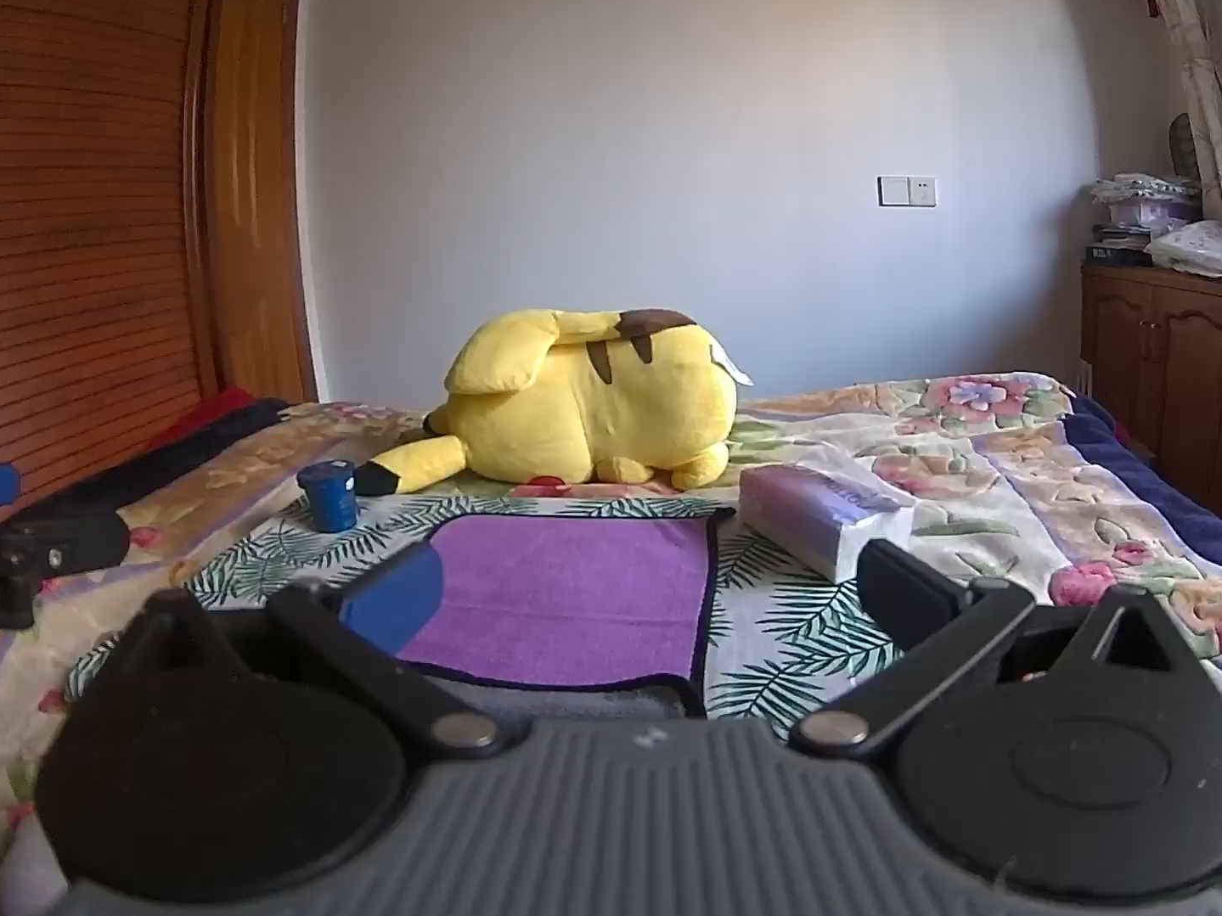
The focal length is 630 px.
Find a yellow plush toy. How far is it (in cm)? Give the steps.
Position in the image: (571, 398)
Edge pixels: (550, 311), (554, 477)
Apparent span = √((554 - 550)² + (477 - 311)²) = 166 px
Physical span ≈ 20.7 cm
Depth = focal length × physical span / apparent span = 630 × 20.7 / 166 = 78.6 cm
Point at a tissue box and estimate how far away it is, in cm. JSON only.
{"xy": [812, 514], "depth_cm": 48.8}
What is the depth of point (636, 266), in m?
1.71
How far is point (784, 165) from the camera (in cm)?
158.8
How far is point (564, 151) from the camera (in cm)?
165.9
